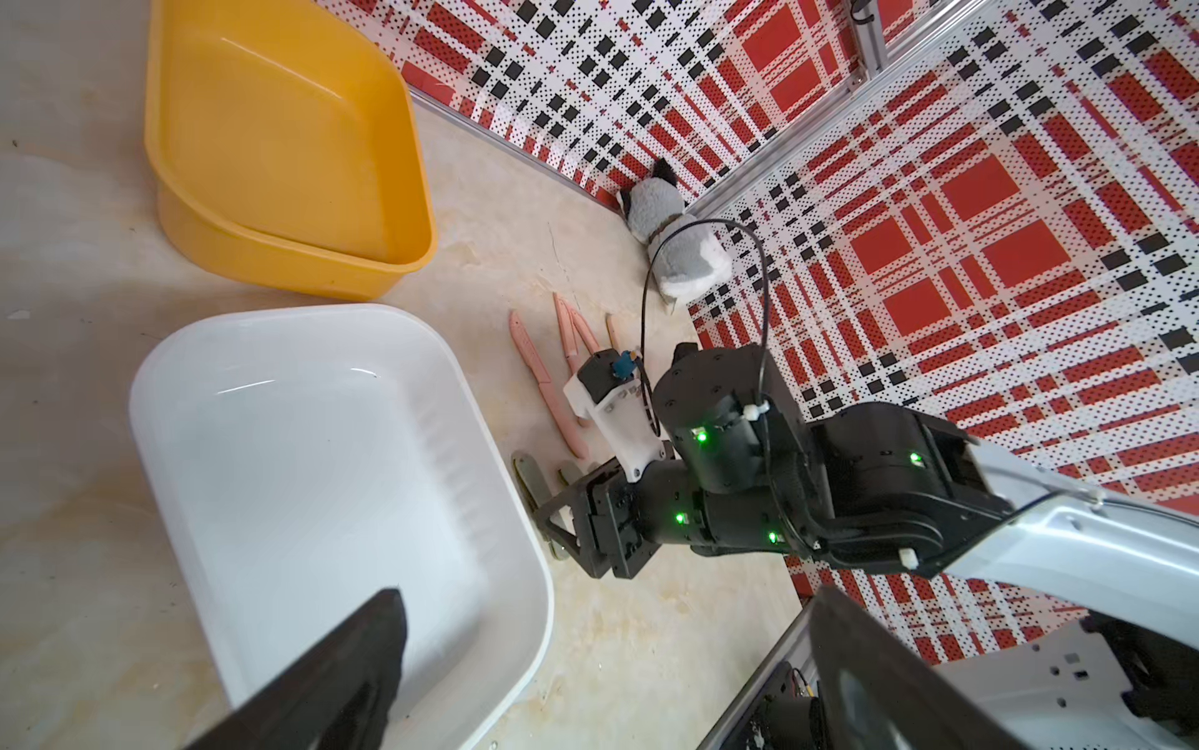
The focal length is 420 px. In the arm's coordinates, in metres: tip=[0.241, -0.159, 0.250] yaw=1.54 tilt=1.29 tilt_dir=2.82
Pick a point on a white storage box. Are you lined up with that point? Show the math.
White storage box: at (331, 482)
Where the gripper would land if it went straight down: (290, 689)
Error right in the image ≈ -0.021 m (measured parallel to the ground, though from here the point appears right of the landing spot)
Error up in the image ≈ 0.102 m
Image right, in the arm's axes = (cos(yaw), sin(yaw)) = (cos(1.54), sin(1.54)) = (0.031, 1.000)
Image up, in the arm's axes = (-sin(yaw), cos(yaw)) = (-1.000, 0.031)
Move = error right × image right + error up × image up = -0.021 × (0.031, 1.000) + 0.102 × (-1.000, 0.031) = (-0.103, -0.018) m
Target = tip + move = (0.241, -0.159) + (-0.103, -0.018) = (0.138, -0.177) m
Length of the move = √((-0.103)² + (-0.018)²) = 0.105 m
Lined up (within 0.02 m)? 0.105 ≥ 0.02, so no
